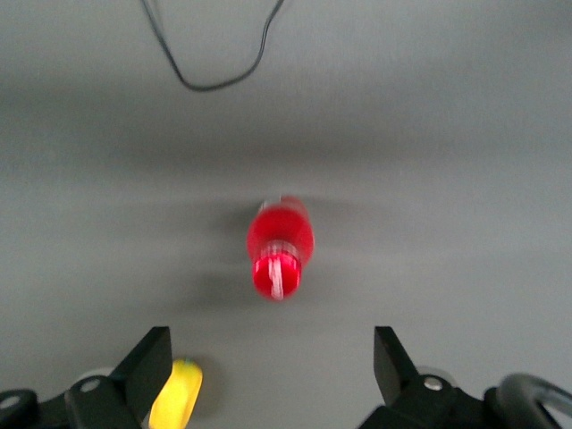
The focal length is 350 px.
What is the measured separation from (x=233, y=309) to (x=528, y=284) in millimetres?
328

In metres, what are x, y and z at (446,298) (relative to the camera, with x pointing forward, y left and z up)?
(0.380, -0.173, -0.092)

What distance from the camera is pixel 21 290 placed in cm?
37.0

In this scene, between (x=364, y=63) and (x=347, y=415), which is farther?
(x=347, y=415)

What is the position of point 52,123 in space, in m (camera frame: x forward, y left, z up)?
(0.343, 0.239, 0.092)

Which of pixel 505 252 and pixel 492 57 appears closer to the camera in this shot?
pixel 492 57

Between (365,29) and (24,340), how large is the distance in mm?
491

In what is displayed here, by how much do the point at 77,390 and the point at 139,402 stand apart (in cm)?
2.4

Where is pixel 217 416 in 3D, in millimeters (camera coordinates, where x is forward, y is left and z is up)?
(398, 84, -234)

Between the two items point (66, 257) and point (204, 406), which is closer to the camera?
point (66, 257)

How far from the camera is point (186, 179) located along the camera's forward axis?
1.162 ft

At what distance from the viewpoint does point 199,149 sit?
0.350 meters

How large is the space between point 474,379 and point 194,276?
1.121 ft

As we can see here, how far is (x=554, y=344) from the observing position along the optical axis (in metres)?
0.392

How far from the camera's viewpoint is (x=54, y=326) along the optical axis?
0.377 m

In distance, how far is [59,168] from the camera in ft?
1.149

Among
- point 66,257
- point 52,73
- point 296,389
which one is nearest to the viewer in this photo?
point 52,73

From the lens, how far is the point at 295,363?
0.389 meters

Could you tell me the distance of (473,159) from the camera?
35.6 cm

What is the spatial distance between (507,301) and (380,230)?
0.169 meters

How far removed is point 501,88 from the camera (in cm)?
34.6

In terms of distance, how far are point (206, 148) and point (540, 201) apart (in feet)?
1.172

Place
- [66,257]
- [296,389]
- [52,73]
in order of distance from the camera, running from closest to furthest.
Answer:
[52,73] < [66,257] < [296,389]
